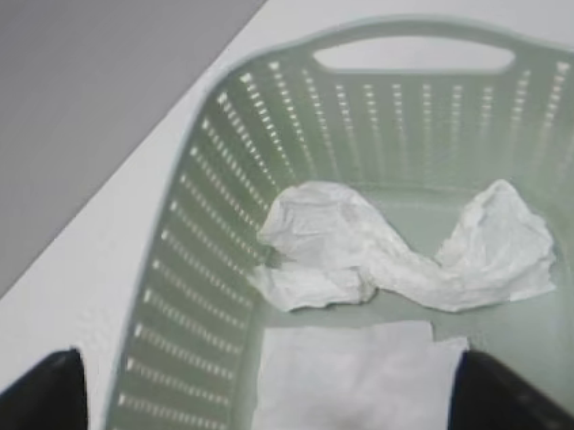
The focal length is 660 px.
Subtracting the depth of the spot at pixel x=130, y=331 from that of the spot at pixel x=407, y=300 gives 0.059 m.
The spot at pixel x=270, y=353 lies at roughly 0.279 m from the camera.
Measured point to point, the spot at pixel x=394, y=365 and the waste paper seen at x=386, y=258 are 0.051 m apart.
